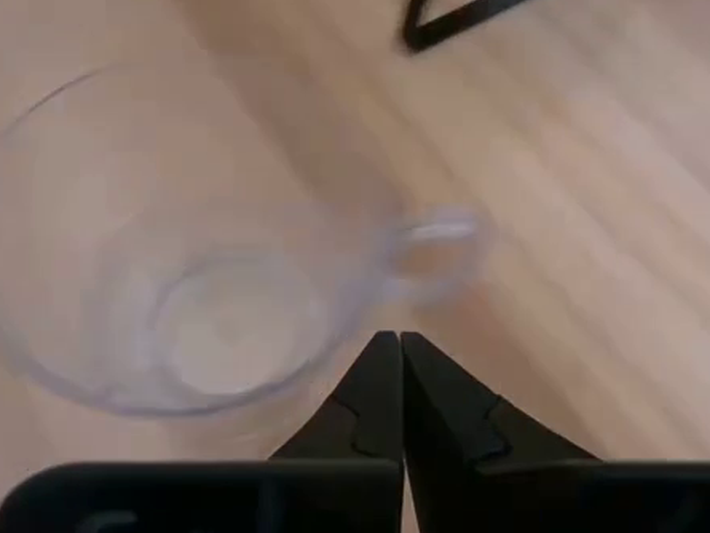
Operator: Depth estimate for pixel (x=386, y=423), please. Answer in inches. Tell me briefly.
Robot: In camera coordinates, pixel (x=386, y=423) has a depth of 2.6 inches.
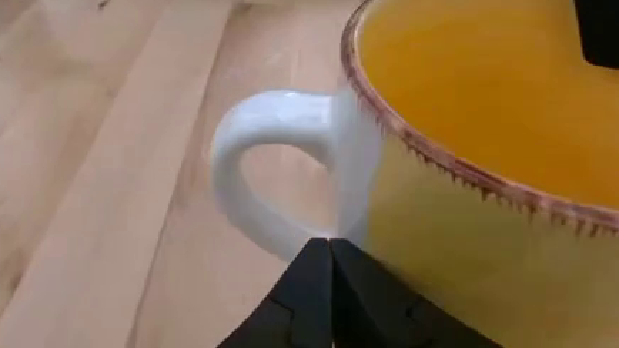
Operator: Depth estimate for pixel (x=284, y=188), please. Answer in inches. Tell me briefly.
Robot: In camera coordinates, pixel (x=284, y=188) has a depth of 8.0 inches.
